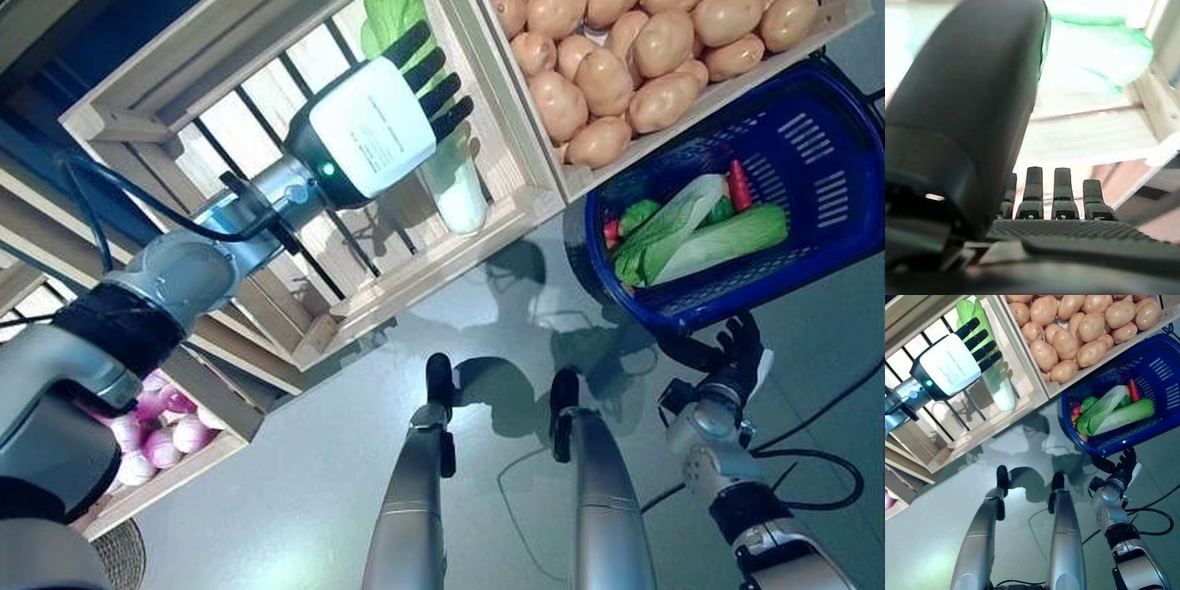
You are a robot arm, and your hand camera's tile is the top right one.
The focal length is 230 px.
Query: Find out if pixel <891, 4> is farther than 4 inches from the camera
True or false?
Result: True.
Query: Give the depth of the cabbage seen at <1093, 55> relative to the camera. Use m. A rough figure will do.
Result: Maybe 0.24 meters.
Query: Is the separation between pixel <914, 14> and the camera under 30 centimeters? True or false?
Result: True.
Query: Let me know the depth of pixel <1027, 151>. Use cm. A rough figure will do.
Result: Pixel <1027, 151> sits about 29 centimeters away.
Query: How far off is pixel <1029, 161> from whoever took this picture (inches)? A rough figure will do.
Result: The camera is 11 inches from pixel <1029, 161>.
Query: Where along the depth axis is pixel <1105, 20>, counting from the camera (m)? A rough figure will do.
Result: Depth: 0.24 meters.
